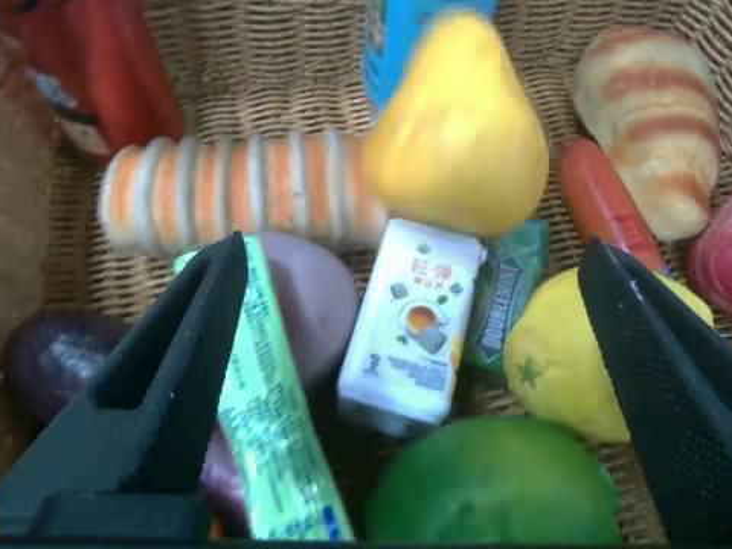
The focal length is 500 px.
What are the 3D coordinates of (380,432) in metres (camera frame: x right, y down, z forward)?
(0.006, 0.063, 0.196)

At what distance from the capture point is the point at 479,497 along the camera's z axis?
0.144 metres

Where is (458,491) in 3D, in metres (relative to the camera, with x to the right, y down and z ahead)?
(0.028, 0.065, 0.146)

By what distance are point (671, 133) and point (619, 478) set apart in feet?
0.521

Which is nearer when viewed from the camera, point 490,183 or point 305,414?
point 305,414

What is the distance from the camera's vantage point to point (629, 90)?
0.243 m

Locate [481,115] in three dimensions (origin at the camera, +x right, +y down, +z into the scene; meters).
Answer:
(0.040, -0.055, 0.169)

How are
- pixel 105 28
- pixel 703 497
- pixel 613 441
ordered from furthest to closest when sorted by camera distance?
pixel 105 28 > pixel 613 441 > pixel 703 497

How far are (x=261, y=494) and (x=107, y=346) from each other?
0.268 feet

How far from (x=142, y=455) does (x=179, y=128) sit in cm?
23.3

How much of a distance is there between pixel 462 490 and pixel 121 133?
218 millimetres

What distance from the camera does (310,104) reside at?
0.988 ft

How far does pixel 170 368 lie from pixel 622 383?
0.096m

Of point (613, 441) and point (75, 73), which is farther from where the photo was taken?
point (75, 73)

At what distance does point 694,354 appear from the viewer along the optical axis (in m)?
0.094

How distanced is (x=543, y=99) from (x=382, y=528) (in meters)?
0.265

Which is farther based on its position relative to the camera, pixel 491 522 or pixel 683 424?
pixel 491 522

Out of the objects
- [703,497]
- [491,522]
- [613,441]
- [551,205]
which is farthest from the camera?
[551,205]

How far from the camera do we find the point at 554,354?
16.5cm

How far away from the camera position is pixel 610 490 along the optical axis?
0.517 feet

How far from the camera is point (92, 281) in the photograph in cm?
24.0

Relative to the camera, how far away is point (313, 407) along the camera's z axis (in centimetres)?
19.1

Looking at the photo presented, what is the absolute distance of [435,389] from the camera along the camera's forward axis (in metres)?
0.177
